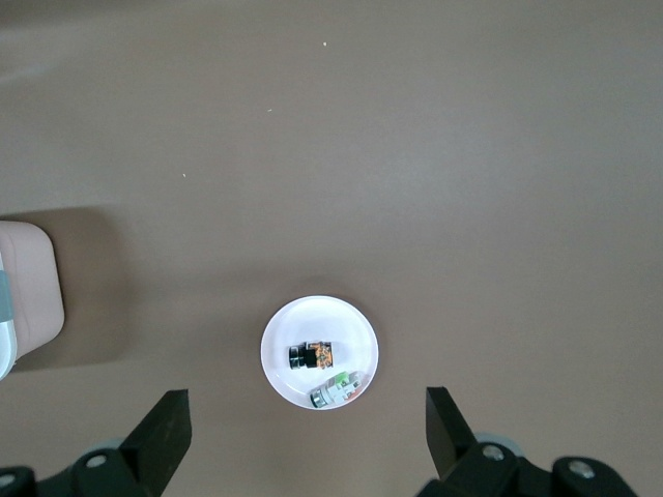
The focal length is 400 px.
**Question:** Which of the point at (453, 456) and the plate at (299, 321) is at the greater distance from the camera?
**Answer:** The plate at (299, 321).

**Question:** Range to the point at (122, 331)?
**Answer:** Approximately 65.3cm.

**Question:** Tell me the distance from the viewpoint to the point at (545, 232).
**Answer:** Approximately 61.6cm.

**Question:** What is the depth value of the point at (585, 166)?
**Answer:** Approximately 60.5cm.

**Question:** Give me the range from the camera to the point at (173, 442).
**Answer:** Approximately 13.4cm.

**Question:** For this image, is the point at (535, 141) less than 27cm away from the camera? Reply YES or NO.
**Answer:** NO.

